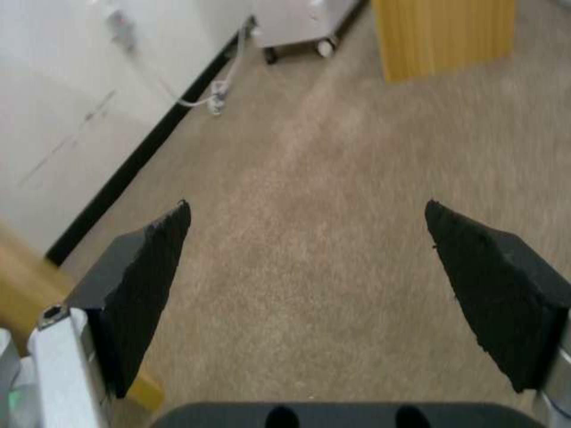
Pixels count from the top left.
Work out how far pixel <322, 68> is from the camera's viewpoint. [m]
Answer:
0.763
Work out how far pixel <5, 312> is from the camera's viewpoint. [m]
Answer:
0.268
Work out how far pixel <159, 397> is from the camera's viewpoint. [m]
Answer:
0.400
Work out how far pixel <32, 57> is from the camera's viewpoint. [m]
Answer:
0.736
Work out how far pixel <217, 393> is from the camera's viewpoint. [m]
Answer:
0.390
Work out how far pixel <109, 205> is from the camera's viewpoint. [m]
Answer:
0.889
